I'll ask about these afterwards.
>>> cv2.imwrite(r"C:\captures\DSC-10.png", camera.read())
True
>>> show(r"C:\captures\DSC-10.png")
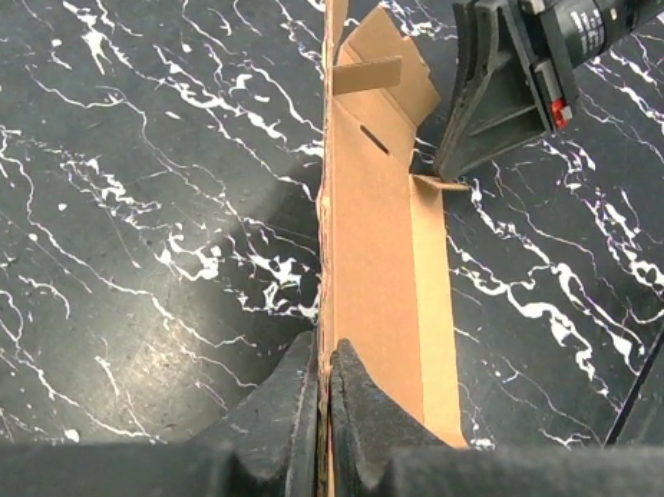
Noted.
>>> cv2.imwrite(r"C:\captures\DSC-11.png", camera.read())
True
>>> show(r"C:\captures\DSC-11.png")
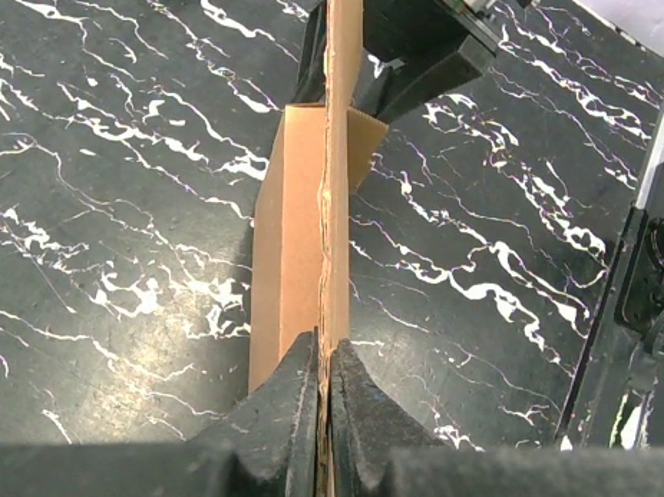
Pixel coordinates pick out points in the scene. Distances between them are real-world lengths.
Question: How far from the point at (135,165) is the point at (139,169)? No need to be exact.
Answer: 4 mm

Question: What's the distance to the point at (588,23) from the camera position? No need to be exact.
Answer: 623 mm

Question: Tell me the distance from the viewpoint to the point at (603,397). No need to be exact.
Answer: 458 mm

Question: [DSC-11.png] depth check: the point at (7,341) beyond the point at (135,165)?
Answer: No

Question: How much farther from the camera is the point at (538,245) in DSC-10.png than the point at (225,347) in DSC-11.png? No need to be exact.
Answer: 87 mm

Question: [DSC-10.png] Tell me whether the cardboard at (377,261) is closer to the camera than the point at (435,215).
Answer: Yes

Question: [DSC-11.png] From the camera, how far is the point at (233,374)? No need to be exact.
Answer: 376 mm

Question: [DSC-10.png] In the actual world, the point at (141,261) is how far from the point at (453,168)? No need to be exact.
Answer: 226 mm

